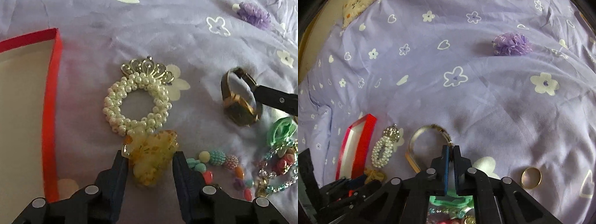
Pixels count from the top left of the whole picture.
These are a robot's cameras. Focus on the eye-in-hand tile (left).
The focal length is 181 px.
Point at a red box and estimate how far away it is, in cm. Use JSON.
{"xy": [54, 82], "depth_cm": 14.6}
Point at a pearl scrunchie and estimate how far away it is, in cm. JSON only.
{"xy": [136, 105], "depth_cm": 15.5}
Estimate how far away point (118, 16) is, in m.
0.206
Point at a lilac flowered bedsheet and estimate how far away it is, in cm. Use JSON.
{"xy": [128, 14], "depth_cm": 21.0}
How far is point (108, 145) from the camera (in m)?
0.137
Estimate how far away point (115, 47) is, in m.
0.186
